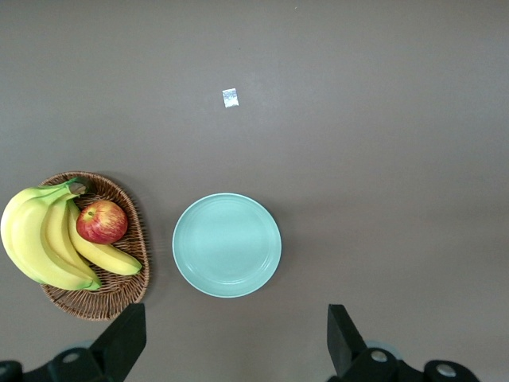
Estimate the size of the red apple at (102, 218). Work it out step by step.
Real size ≈ 7.2 cm
Edges: (102, 200), (102, 243)
Size in pixels = 243 - 200 = 43 px
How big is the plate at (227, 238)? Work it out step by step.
Real size ≈ 19.7 cm
Edges: (172, 245), (281, 245)
Size in pixels = 281 - 172 = 109 px
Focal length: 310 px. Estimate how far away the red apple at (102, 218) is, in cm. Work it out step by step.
Depth = focal length · real size / size in pixels = 310 · 7.2 / 43 = 51.9 cm
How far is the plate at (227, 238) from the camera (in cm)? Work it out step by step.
Depth = focal length · real size / size in pixels = 310 · 19.7 / 109 = 56.0 cm
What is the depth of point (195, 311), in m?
0.608
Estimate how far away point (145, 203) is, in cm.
57.2
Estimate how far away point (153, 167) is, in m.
0.561
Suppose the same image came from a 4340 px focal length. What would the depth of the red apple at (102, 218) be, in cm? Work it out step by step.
Depth = focal length · real size / size in pixels = 4340 · 7.2 / 43 = 726.7 cm
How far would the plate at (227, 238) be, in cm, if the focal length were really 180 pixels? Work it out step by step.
Depth = focal length · real size / size in pixels = 180 · 19.7 / 109 = 32.5 cm
